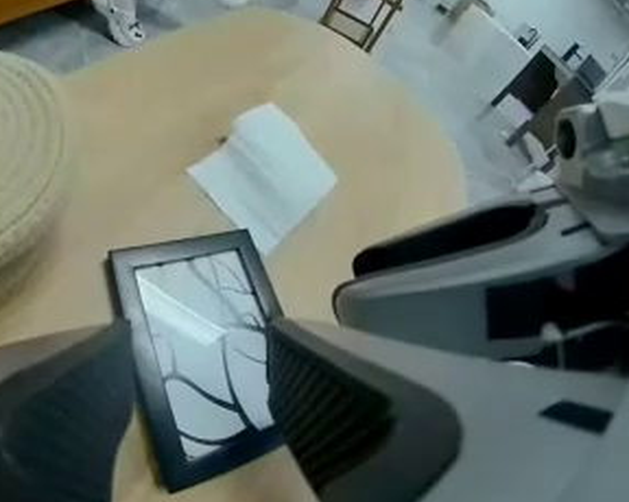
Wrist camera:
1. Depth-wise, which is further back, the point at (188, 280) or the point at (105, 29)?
point at (105, 29)
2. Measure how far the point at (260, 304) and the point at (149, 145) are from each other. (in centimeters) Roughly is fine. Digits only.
16
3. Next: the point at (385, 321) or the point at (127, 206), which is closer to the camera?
point at (385, 321)
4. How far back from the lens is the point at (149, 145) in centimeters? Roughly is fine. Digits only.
25
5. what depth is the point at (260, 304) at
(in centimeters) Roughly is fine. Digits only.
24
